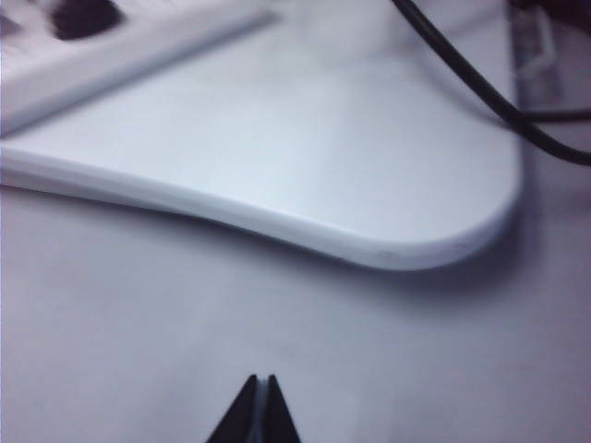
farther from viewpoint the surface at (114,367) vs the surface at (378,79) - The surface at (378,79)
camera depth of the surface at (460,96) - 216 mm
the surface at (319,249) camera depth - 161 mm
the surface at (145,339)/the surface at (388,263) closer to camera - The surface at (388,263)
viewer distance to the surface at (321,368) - 174 mm
